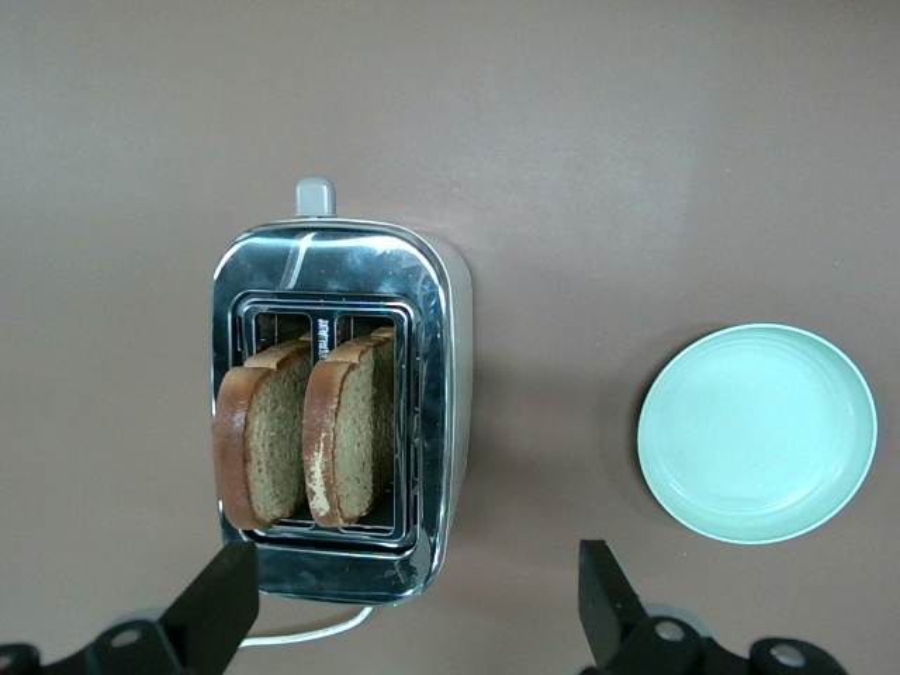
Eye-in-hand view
**Question:** xyz of the slice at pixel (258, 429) relative to the camera, in cm, axes x forward, y right, z down.
**Answer:** (30.7, -11.1, 4.9)

